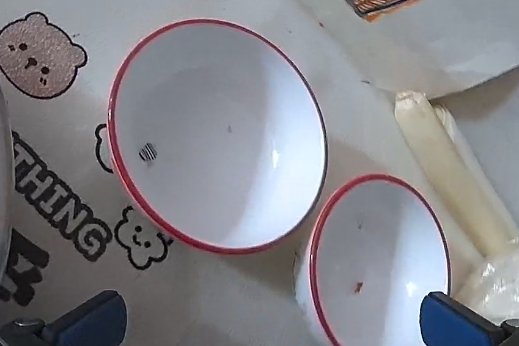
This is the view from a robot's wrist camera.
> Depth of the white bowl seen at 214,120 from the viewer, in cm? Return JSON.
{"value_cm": 19.0}
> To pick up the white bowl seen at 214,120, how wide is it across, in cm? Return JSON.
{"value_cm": 8.7}
